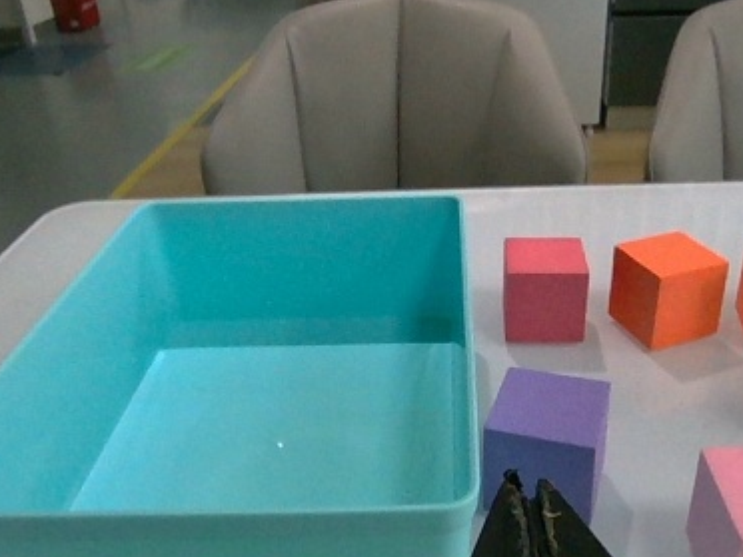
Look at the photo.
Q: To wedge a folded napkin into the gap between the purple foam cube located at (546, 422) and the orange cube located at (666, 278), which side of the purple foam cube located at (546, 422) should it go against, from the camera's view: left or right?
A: right
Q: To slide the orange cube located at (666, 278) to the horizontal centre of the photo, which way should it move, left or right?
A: left
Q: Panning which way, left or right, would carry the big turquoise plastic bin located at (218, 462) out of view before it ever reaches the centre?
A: right
